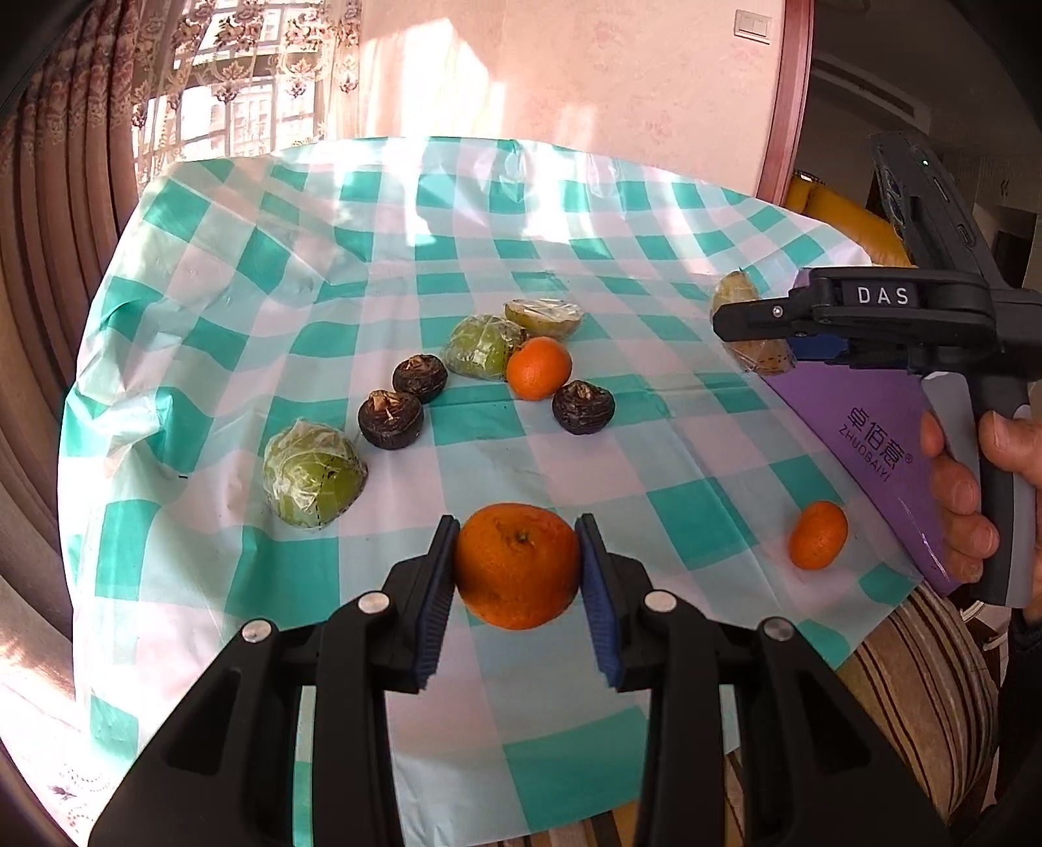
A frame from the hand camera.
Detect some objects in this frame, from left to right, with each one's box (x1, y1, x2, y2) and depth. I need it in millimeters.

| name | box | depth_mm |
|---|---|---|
| dark brown dried mushroom | [358, 390, 424, 450] | 220 |
| dark brown dried mushroom | [392, 354, 448, 404] | 254 |
| dark brown dried mushroom | [552, 380, 615, 435] | 246 |

